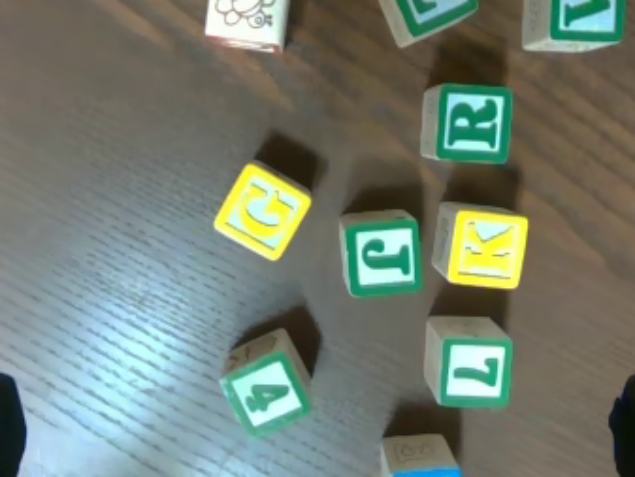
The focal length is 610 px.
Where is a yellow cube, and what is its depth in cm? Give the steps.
Location: (264, 206)
Edge pixels: (245, 244), (282, 176)
Size in the image = √((282 - 245)² + (244 - 176)²) = 77 px
Physical size ≈ 3.1 cm
Distance = focal length × physical size / size in the image = 610 × 3.1 / 77 = 24.6 cm
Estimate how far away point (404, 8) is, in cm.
23.9
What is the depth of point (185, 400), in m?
0.283
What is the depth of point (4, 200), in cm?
27.1
